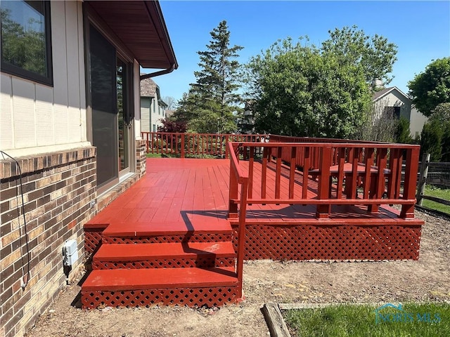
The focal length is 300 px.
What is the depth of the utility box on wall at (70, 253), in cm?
278.1
